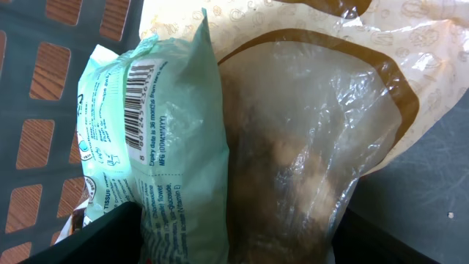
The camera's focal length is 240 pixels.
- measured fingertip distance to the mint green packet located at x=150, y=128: 5.1 centimetres
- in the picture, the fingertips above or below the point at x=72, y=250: above
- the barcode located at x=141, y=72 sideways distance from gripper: 2.6 centimetres left
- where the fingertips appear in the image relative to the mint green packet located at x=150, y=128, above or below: below
